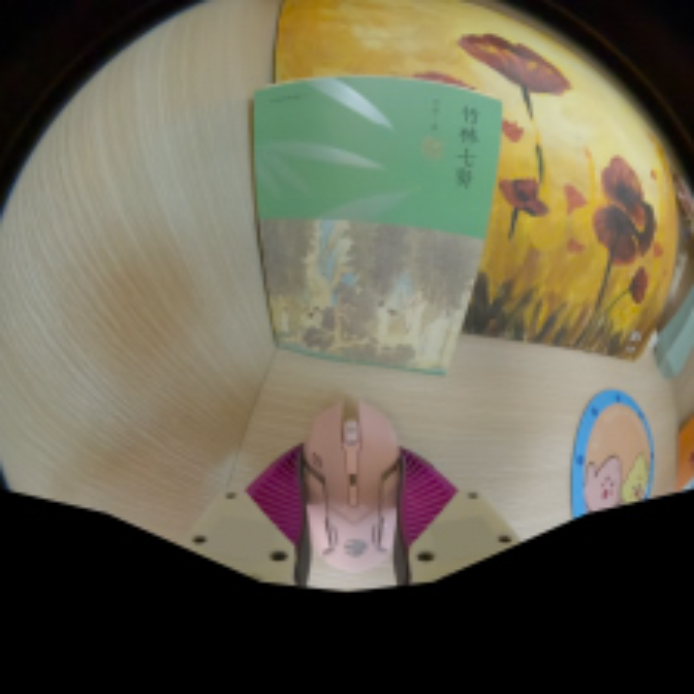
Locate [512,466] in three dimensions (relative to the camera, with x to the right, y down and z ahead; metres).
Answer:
(0.139, 0.101, 0.180)

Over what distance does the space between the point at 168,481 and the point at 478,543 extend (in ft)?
0.526

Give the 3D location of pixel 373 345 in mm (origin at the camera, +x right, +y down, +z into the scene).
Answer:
(22, -1, 235)

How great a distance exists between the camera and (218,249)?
15.3 centimetres

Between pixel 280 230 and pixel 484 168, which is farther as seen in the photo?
pixel 280 230

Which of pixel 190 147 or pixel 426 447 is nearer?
pixel 190 147

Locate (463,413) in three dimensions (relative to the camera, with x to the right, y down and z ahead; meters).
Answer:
(0.100, 0.059, 0.216)

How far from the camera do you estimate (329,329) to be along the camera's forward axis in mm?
234

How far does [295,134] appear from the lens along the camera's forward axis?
0.449ft

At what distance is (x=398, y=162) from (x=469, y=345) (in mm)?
189

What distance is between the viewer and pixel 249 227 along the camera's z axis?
0.183m

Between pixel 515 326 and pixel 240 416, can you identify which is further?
pixel 515 326

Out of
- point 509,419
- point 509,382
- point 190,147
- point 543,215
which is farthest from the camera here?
point 509,382

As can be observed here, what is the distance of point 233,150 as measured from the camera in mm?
133

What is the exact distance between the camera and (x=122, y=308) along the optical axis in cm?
8.7

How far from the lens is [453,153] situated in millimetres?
126

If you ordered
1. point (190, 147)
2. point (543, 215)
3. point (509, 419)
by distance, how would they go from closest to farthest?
1. point (190, 147)
2. point (543, 215)
3. point (509, 419)

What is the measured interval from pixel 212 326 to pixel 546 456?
291 millimetres

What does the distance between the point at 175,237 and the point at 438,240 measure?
162 millimetres

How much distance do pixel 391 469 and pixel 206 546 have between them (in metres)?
0.092

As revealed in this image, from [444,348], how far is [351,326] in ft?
0.268

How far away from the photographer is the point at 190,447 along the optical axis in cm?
14.4

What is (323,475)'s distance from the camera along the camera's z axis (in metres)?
0.118
